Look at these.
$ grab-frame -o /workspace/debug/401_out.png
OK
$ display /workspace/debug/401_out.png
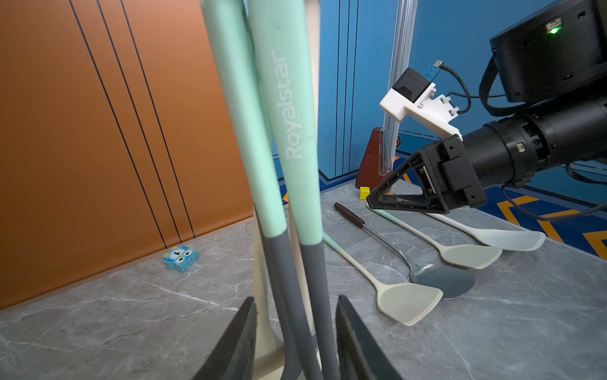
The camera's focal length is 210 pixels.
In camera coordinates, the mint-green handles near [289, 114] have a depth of 3 inches.
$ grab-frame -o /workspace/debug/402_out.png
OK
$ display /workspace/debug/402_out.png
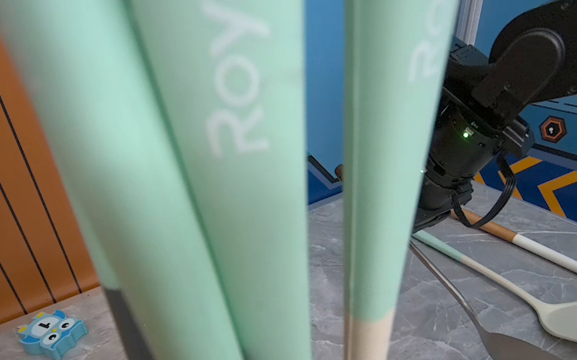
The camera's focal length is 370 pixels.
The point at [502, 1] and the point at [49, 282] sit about 35 inches from each other.
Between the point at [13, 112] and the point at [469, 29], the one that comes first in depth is the point at [13, 112].
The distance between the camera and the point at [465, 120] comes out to 13 inches.
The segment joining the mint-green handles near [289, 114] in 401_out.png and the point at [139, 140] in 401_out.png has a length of 21 inches.
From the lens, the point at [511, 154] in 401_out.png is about 8 inches away.
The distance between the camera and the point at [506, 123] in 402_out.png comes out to 12 inches.
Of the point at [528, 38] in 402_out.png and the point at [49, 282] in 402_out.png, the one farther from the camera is the point at [49, 282] in 402_out.png.
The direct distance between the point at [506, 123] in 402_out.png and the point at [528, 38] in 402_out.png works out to 2 inches.
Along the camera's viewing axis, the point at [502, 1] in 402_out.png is 30 inches out.
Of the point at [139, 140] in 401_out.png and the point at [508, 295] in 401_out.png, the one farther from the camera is the point at [139, 140] in 401_out.png.
